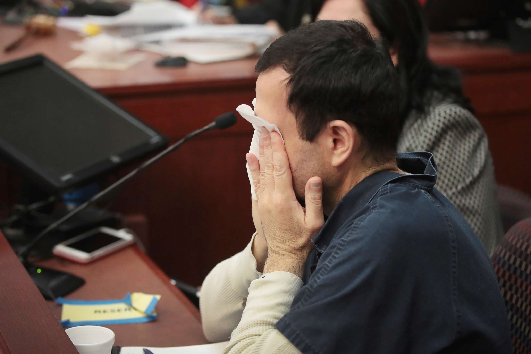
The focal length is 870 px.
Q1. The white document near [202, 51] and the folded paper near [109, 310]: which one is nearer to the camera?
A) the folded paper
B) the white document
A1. A

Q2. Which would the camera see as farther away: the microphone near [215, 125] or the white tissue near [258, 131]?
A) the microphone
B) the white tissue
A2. A

